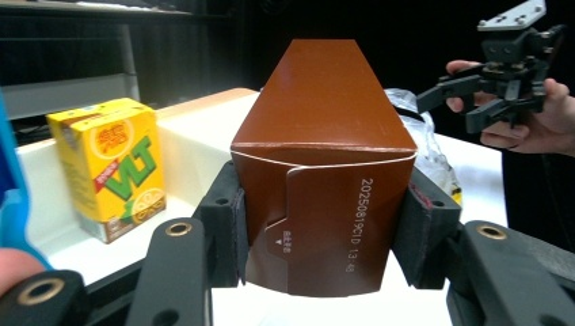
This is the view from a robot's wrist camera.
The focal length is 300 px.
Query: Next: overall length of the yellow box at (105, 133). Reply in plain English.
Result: 10.8 centimetres end to end.
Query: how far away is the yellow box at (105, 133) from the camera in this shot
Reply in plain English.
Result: That's 21.5 centimetres.
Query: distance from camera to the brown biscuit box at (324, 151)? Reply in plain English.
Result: Approximately 7.5 centimetres.
